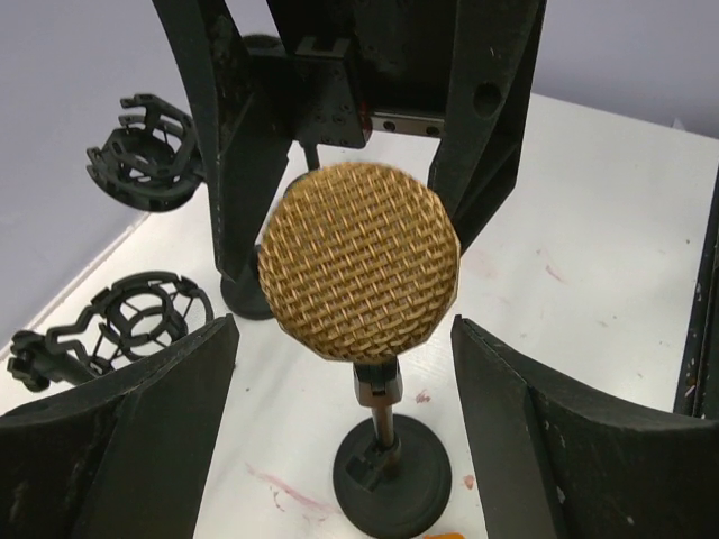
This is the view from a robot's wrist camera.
> With respect to the camera, is the gold microphone moved farther or closer when it's brought to the clip stand at (393, 489)?
farther
> As seen in the frame, on which horizontal side of the fingertips is the clip stand at (393, 489)?
right
> With respect to the picture, does the clip stand at (393, 489) head down or up to reach the gold microphone?
up
